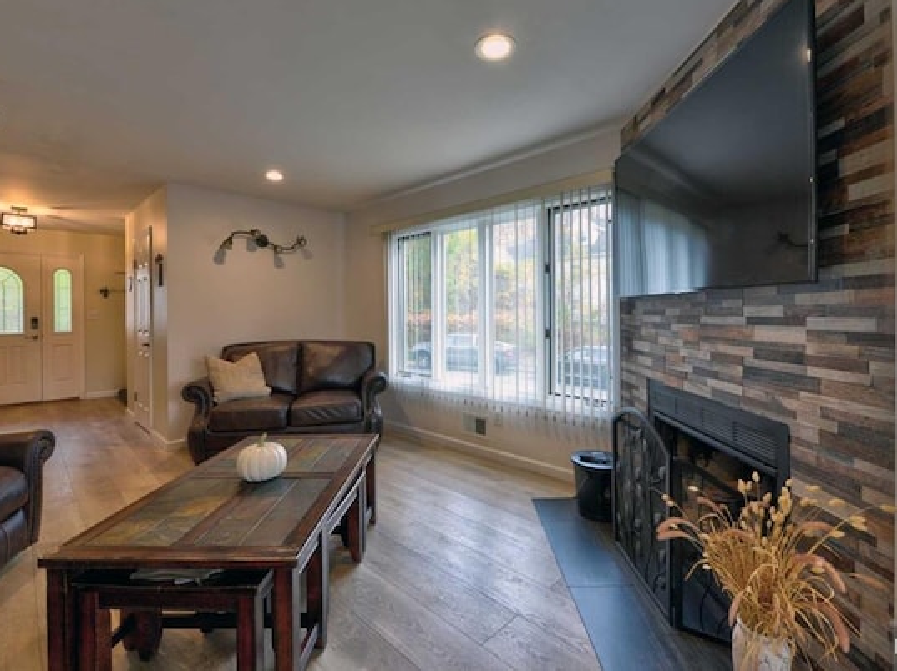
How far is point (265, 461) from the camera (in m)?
1.70
